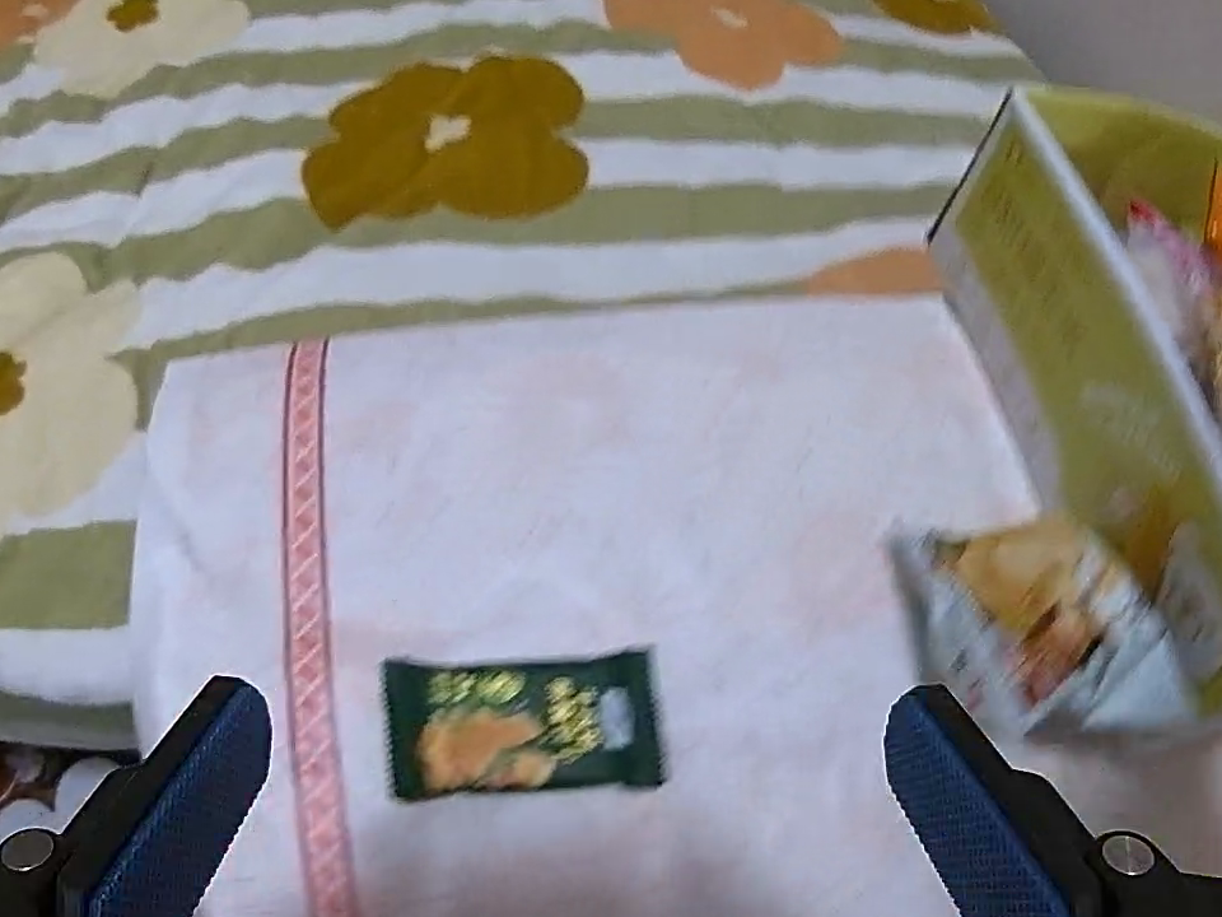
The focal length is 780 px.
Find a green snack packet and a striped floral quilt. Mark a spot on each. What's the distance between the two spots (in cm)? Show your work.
Green snack packet: pixel (525, 725), depth ~ 27.0 cm
Striped floral quilt: pixel (327, 113), depth ~ 68.1 cm
Gap in the image plane ~ 49.6 cm
Depth gap = 68.1 - 27.0 = 41.1 cm
Distance = sqrt(gap in the image plane**2 + depth gap**2) = sqrt(49.6**2 + 41.1**2) = 64.4 cm
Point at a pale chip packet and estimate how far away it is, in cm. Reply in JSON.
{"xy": [1040, 636], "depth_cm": 24.0}
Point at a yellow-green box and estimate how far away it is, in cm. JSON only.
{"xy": [1091, 368], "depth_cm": 29.2}
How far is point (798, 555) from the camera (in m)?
0.32
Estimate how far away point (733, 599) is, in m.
0.31
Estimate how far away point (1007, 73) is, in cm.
86.6
